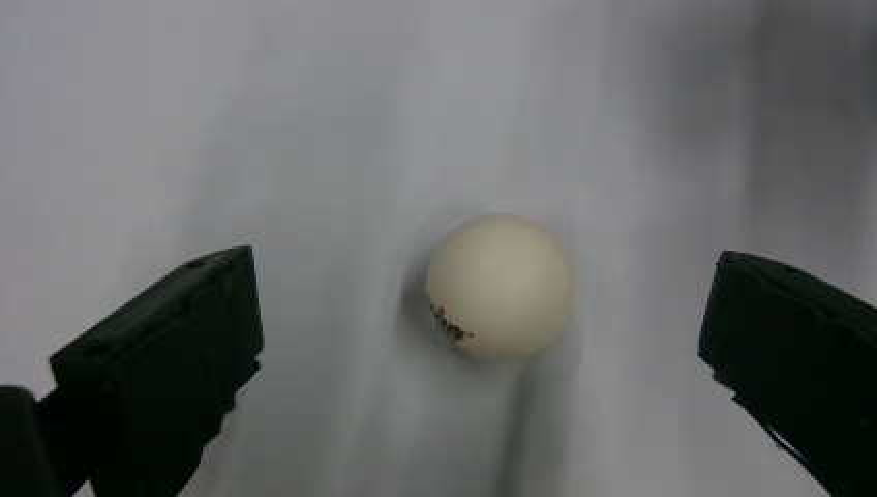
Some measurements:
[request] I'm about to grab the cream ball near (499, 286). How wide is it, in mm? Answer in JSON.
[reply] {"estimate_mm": 38}
